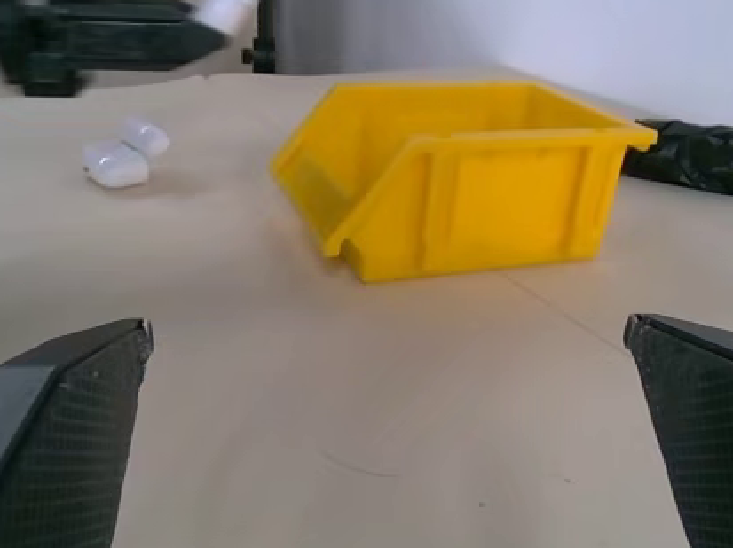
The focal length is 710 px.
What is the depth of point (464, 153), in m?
0.332
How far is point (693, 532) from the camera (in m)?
0.084
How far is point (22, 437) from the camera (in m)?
0.065
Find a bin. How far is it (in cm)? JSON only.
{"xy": [414, 181], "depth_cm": 33.2}
